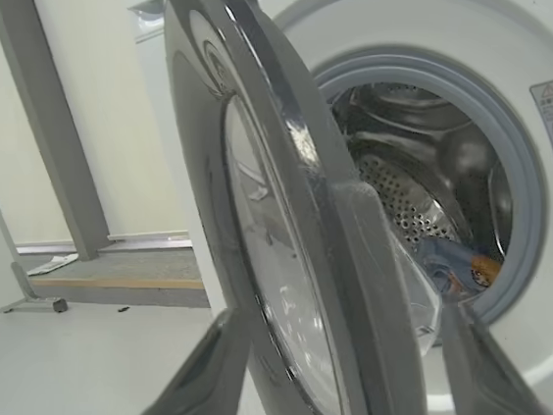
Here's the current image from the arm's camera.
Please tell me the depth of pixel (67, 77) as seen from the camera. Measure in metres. about 2.167 m
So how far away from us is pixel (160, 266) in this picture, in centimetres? about 190.6 cm
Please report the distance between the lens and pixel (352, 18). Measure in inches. about 19.1 in
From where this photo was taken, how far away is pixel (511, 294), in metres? about 0.465 m
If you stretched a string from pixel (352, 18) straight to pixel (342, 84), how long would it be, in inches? about 2.5 in
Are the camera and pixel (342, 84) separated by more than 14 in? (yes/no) yes
